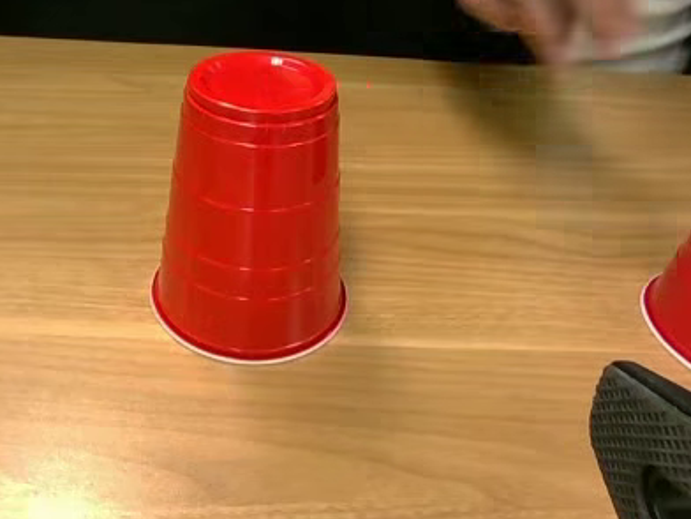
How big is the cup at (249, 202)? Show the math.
Real span ≈ 13.4 cm
Opposite edges: (249, 52), (249, 362)
Apparent span = 362 − 52 = 310 px
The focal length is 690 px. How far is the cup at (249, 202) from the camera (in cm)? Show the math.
Depth = focal length × real span ÷ apparent span = 690 × 13.4 ÷ 310 = 29.8 cm
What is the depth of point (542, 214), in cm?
41.4
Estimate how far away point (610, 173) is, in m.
0.460
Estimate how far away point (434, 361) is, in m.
0.305
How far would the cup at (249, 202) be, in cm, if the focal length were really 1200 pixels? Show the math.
Depth = focal length × real span ÷ apparent span = 1200 × 13.4 ÷ 310 = 51.9 cm
